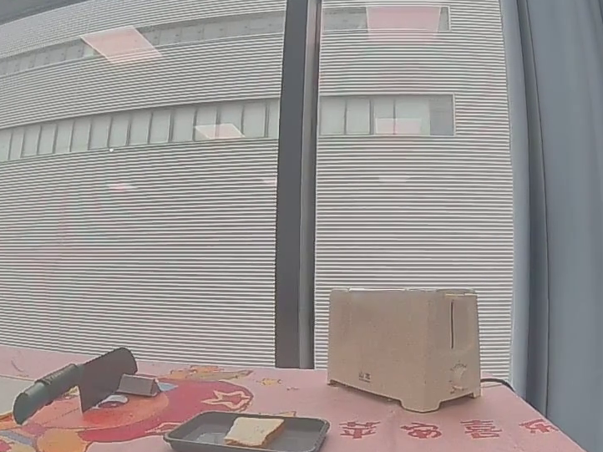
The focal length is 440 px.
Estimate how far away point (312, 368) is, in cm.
114.9
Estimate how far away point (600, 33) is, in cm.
89.0
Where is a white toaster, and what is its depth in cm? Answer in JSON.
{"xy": [403, 346], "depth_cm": 58.0}
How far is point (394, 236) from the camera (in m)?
1.17
